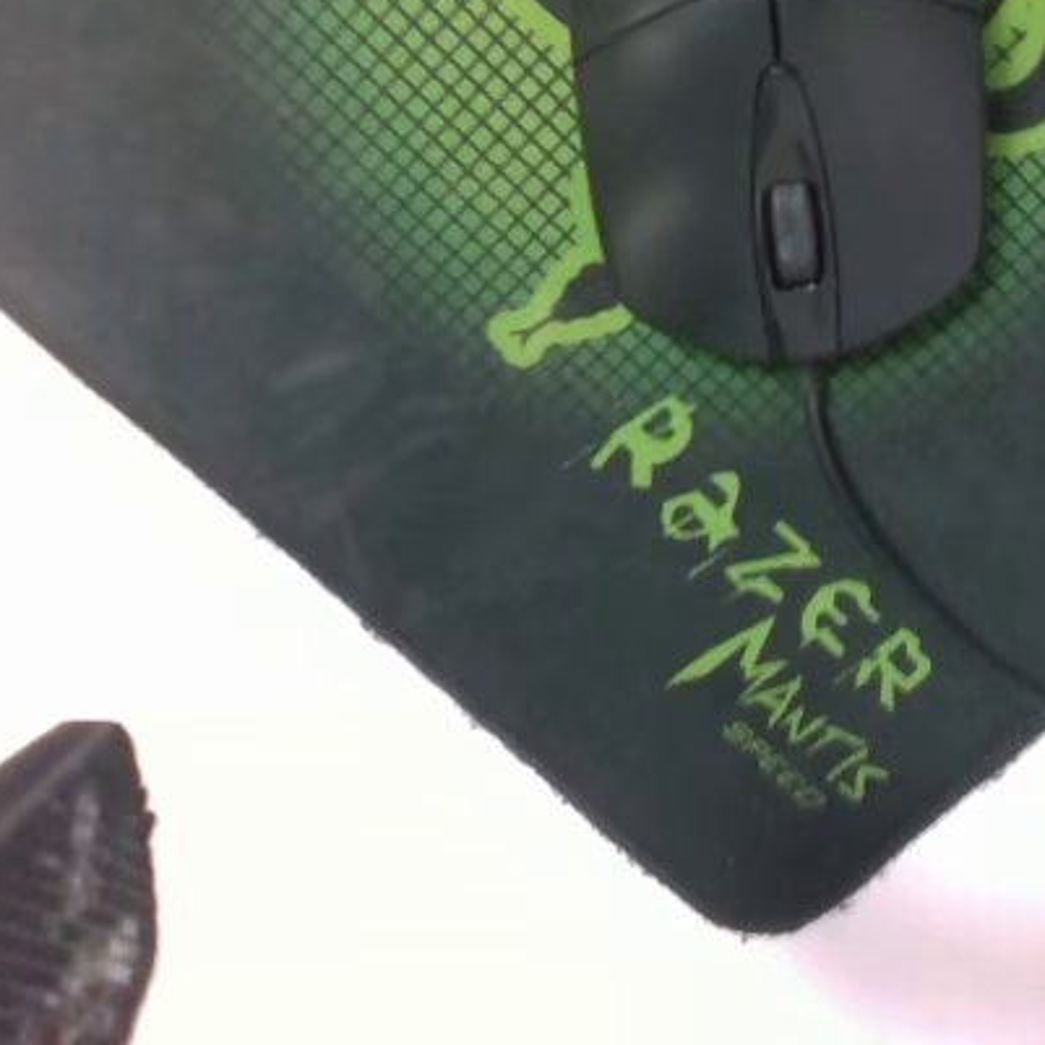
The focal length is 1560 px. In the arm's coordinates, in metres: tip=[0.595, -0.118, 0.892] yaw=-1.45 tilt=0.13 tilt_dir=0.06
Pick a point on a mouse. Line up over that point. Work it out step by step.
Mouse: pixel (777, 29)
Spot straight below the gripper: (705, 378)
Error right in the image ~ 0.009 m
Error up in the image ~ 0.057 m
Image right, in the arm's axes = (cos(yaw), sin(yaw)) = (cos(-1.45), sin(-1.45)) = (0.121, -0.993)
Image up, in the arm's axes = (-sin(yaw), cos(yaw)) = (0.993, 0.121)
Move = error right * image right + error up * image up = 0.009 * (0.121, -0.993) + 0.057 * (0.993, 0.121) = (0.058, -0.002) m
New position = tip + move = (0.595, -0.118) + (0.058, -0.002) = (0.653, -0.120) m
Length of the move = sqrt(0.058**2 + (-0.002)**2) = 0.058 m
Lined up before the move (within 0.02 m)? 0.058 >= 0.02, so no
